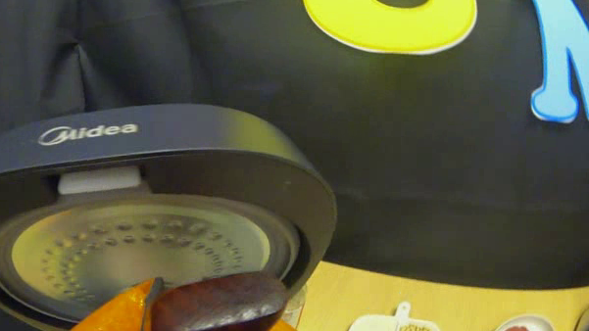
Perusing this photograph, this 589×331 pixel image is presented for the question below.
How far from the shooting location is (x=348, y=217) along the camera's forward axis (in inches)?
22.51

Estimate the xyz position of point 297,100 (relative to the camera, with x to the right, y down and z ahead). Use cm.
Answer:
(0.8, -12.0, 51.1)

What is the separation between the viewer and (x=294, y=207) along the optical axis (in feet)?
0.43

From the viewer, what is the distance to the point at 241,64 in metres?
0.51

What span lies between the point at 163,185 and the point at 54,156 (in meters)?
0.04

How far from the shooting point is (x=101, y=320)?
8.4 centimetres

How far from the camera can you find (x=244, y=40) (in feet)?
1.63

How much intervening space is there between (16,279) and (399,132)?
20.49 inches

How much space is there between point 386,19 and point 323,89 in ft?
0.55

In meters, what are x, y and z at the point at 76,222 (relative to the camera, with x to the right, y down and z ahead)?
(-0.097, 0.032, 0.116)

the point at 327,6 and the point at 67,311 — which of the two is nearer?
the point at 67,311

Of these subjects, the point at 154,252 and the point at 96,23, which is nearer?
the point at 154,252

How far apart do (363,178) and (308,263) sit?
1.228 ft

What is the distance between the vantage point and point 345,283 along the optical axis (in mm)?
538

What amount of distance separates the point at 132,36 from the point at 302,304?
677 millimetres

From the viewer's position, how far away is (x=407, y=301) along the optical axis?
1.606 feet

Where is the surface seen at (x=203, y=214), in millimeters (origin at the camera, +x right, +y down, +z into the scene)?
(-42, 27, 143)

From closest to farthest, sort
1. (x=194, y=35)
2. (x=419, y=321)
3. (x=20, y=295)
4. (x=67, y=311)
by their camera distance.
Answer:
(x=20, y=295) < (x=67, y=311) < (x=419, y=321) < (x=194, y=35)

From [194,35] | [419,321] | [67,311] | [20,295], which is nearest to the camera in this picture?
[20,295]

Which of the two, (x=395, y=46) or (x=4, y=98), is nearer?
(x=395, y=46)

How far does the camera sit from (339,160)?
0.54m

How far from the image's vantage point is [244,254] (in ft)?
0.58

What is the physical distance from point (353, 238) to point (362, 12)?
43.9cm
